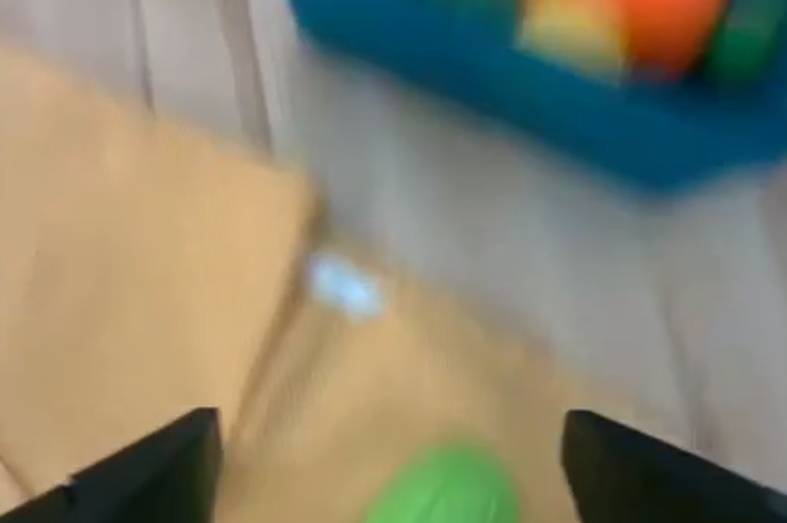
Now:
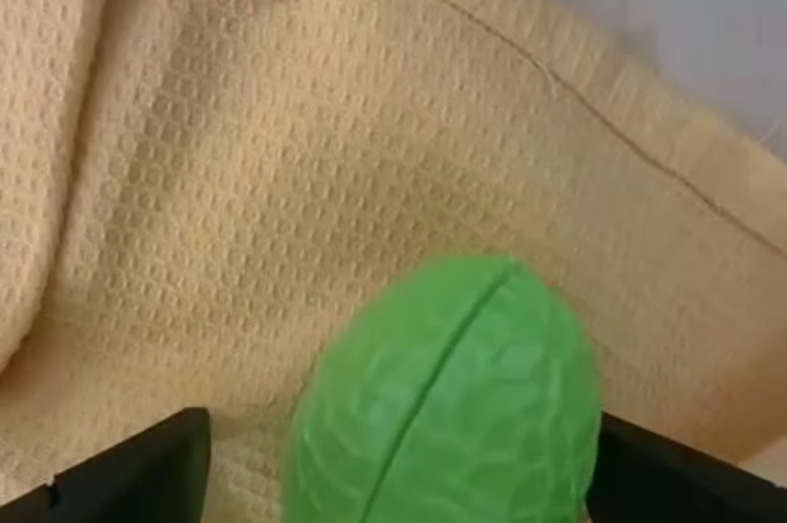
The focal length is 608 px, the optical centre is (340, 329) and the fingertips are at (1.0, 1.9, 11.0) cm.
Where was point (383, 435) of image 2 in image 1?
out of view
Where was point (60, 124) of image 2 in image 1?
[245, 384]
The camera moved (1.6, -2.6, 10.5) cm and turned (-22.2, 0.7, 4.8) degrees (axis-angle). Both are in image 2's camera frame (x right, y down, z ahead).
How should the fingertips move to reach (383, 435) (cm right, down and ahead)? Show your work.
Same point in image 1: out of view, so can't triangulate
Depth by eye ≈ 8.6 cm
Right of the camera = (x - centre x) · depth / focal length = (383 - 340) · 8.6 / 608 = 0.6 cm
Down from the camera = (y - centre y) · depth / focal length = (435 - 329) · 8.6 / 608 = 1.5 cm
From the fingertips = (right, down, depth) - fingertips = (0.6, 1.5, 8.6) - (1.0, 1.9, 11.0) = (-0.4, -0.4, -2.4) cm
Is that point where the fingertips would close? maybe
